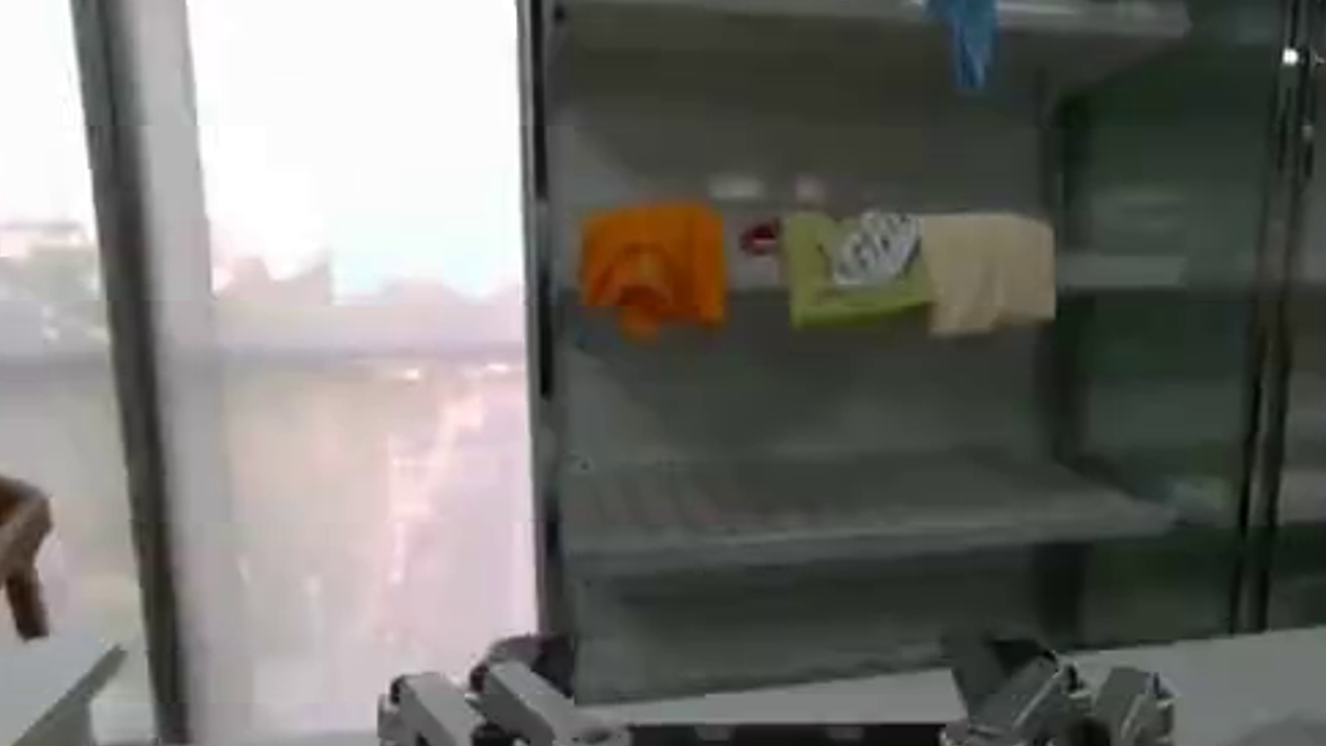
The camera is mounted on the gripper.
For a two-finger grasp, how wide is the fabric located at (x=654, y=244)? Roughly is fine. Don't use digits. Seven inches
